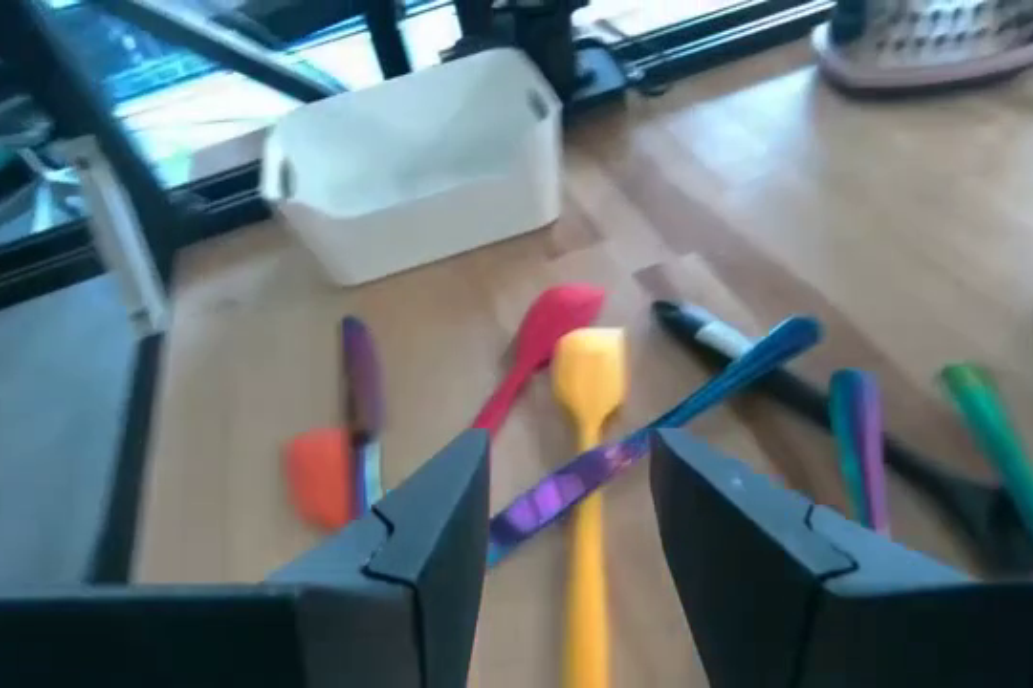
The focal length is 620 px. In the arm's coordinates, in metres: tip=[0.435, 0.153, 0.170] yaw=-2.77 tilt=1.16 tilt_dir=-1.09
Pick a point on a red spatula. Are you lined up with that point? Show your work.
Red spatula: at (540, 329)
Going straight down, the gripper lands: below the picture
Offset right in the picture ≈ -0.040 m
Offset up in the picture ≈ 0.204 m
Picture right, in the arm's axes = (cos(yaw), sin(yaw)) = (cos(-2.77), sin(-2.77)) = (-0.932, -0.363)
Picture up, in the arm's axes = (-sin(yaw), cos(yaw)) = (0.363, -0.932)
Move = offset right × picture right + offset up × picture up = -0.040 × (-0.932, -0.363) + 0.204 × (0.363, -0.932) = (0.111, -0.176) m
Goal = tip + move = (0.435, 0.153) + (0.111, -0.176) = (0.546, -0.023) m
Distance to move = √(0.111² + (-0.176)²) = 0.208 m
Lined up (within 0.02 m)? 0.208 ≥ 0.02, so no
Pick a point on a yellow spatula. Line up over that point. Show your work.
Yellow spatula: at (588, 413)
Going straight down, the gripper lands: below the picture
Offset right in the picture ≈ -0.016 m
Offset up in the picture ≈ 0.138 m
Picture right, in the arm's axes = (cos(yaw), sin(yaw)) = (cos(-2.77), sin(-2.77)) = (-0.932, -0.363)
Picture up, in the arm's axes = (-sin(yaw), cos(yaw)) = (0.363, -0.932)
Move = offset right × picture right + offset up × picture up = -0.016 × (-0.932, -0.363) + 0.138 × (0.363, -0.932) = (0.065, -0.123) m
Goal = tip + move = (0.435, 0.153) + (0.065, -0.123) = (0.500, 0.030) m
Distance to move = √(0.065² + (-0.123)²) = 0.139 m
Already lined up (within 0.02 m)? 0.139 ≥ 0.02, so no
